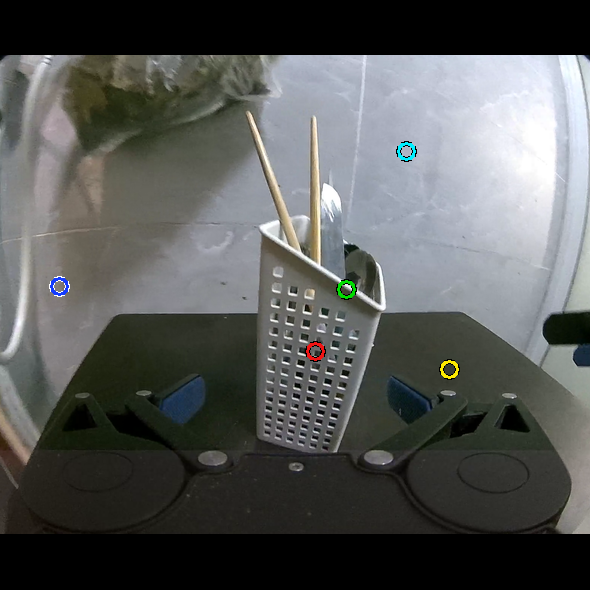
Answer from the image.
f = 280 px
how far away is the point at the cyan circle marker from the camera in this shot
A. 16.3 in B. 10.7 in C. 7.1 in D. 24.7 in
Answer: A
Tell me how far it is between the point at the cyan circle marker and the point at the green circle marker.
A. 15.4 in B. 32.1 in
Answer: A
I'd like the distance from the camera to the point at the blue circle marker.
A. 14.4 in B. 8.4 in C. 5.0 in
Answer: A
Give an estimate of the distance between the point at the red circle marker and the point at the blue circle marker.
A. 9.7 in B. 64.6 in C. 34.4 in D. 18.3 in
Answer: D
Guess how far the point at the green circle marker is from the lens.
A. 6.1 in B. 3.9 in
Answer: A
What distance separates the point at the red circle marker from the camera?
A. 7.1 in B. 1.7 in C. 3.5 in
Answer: A
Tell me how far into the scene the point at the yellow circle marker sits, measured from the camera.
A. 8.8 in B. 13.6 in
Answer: B
